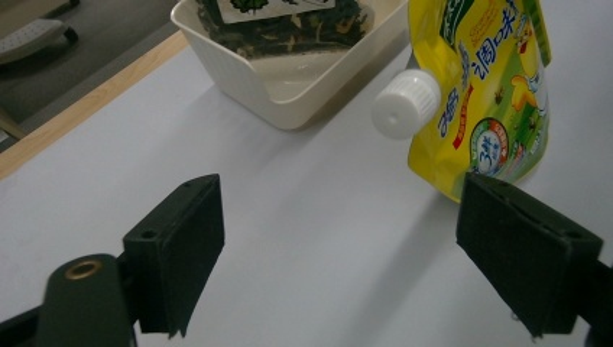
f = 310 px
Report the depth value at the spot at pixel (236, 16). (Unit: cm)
27.5 cm
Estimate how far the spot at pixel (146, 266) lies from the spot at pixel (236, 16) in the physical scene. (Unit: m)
0.266 m
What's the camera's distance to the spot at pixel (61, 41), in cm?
151.9 cm
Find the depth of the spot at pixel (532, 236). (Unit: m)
0.068 m
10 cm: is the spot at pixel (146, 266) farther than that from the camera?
No
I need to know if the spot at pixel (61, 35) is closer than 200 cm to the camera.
Yes
